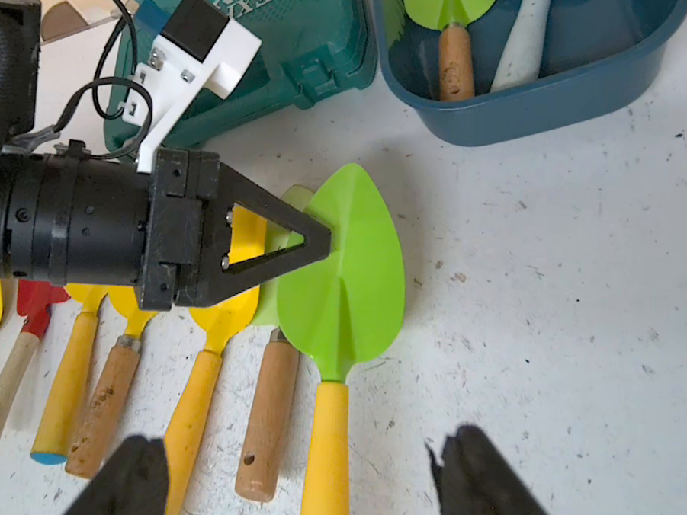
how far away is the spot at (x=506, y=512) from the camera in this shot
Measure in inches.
approximately 3.2 inches
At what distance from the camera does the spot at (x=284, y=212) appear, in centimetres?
approximately 25.2 centimetres
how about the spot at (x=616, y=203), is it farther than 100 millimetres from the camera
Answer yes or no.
yes
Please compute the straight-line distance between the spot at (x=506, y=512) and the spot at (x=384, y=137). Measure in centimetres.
approximately 31.3 centimetres
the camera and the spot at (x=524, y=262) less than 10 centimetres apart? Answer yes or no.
no
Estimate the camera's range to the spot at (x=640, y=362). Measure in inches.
approximately 10.9 inches
